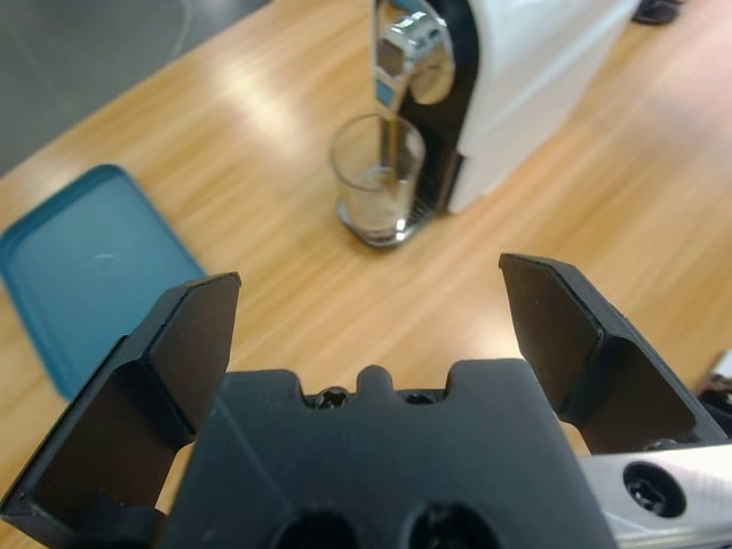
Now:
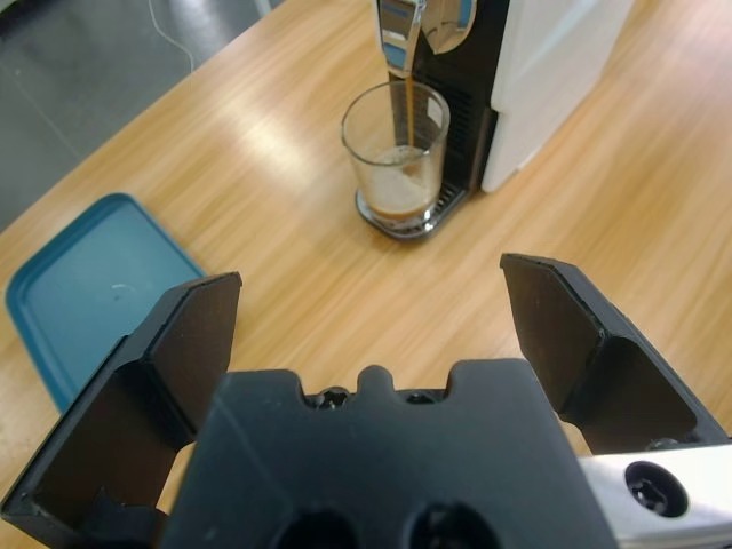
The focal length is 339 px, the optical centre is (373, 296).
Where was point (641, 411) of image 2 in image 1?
on the gripper
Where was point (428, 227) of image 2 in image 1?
[399, 236]
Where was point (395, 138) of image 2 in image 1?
[378, 158]
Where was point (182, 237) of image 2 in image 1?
[171, 215]
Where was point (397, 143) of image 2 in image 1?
[379, 163]
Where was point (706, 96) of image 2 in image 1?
[656, 149]
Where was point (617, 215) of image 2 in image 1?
[558, 247]
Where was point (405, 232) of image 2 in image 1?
[377, 241]
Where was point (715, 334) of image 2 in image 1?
hidden
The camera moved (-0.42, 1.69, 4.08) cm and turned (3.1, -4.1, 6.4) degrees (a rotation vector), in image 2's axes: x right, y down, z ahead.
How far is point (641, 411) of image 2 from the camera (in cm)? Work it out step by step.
In image 1: it moves with the camera, so can't triangulate
Depth ≈ 7.1 cm
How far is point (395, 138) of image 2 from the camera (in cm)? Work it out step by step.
In image 1: (378, 158)
Lens distortion: small
Corrected for the turn = (378, 158) rotated by (-3.1, 4.1, -6.4) degrees = (388, 178)
Shift in y = 178 - 138 = 40 px
Pixels from centre = 178 - 296 = -118 px
Depth = (focal length * move down - pixels from centre * move ahead) / shift = (339 * 1.69 - (-118) * 4.08) / 40 = (572.91 - (-481.44)) / 40 = 1054.35 / 40 = 26.4 cm
